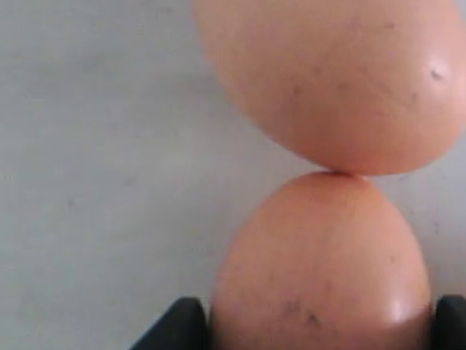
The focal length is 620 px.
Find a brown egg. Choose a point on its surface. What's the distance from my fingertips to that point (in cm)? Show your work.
Where the fingertips would meet: pixel (322, 343), depth ≈ 12.0 cm
Brown egg: pixel (322, 303), depth ≈ 9.7 cm
Ahead = object depth - fingertip depth = 9.7 - 12.0 = -2.3 cm
Right of the fingertips ≈ 0.0 cm
Down from the fingertips ≈ -1.2 cm
Straight-line distance = sqrt(ahead^2 + right^2 + down^2) = sqrt((-2.3)^2 + 0.0^2 + (-1.2)^2) = 2.6 cm
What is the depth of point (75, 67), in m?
0.139
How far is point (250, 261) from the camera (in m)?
0.103
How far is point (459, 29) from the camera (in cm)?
10.8
